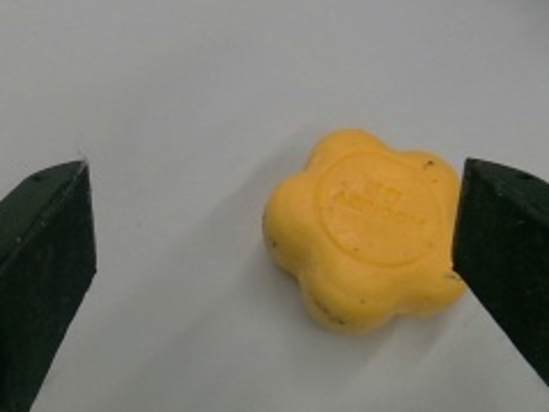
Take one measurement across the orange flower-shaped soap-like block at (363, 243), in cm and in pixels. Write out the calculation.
Actual size ~ 6.6 cm
Endpoints: (358, 129), (367, 329)
Size in the image = sqrt((367 - 358)**2 + (329 - 129)**2) = 200 px
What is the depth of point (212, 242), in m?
0.180
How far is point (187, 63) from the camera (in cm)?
22.6
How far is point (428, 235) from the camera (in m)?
0.146
